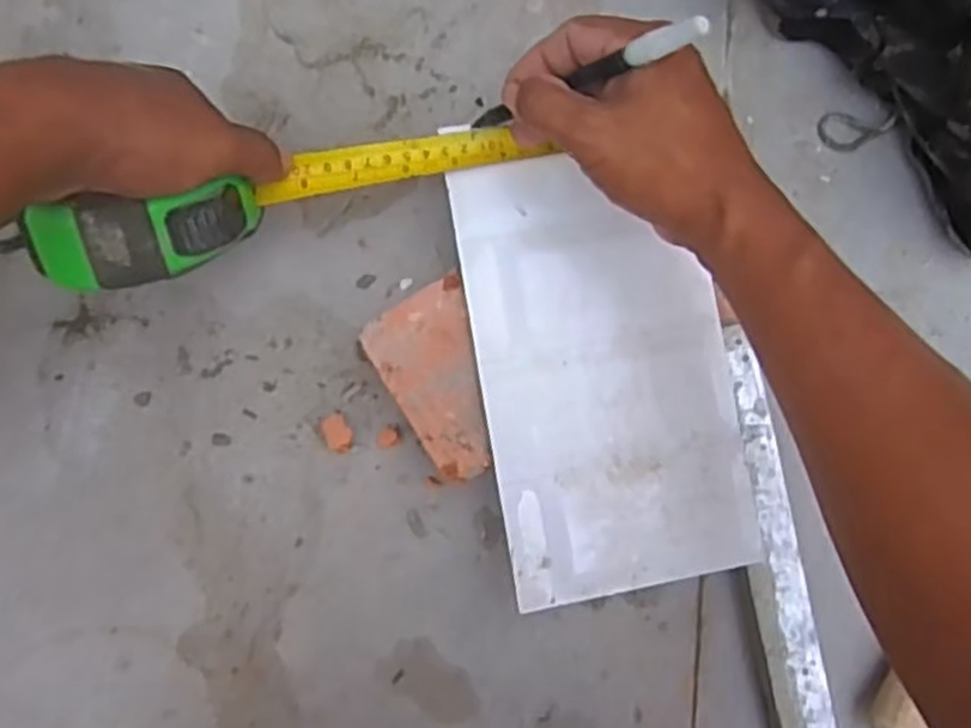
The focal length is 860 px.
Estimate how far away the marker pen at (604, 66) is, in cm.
38.5
